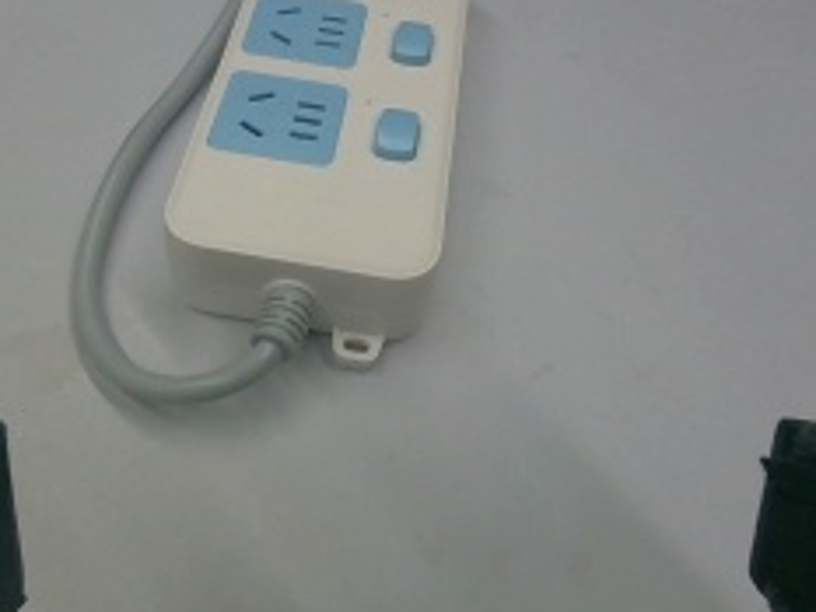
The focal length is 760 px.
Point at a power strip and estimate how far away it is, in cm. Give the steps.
Location: (309, 183)
Opposite edges: (190, 150), (448, 177)
Apparent span = sqrt((448 - 190)^2 + (177 - 150)^2) = 259 px
Actual span: about 6.8 cm
Depth = focal length * actual span / apparent span = 760 * 6.8 / 259 = 20.0 cm
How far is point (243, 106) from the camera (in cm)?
20.8
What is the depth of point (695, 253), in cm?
22.9
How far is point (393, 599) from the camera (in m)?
0.171
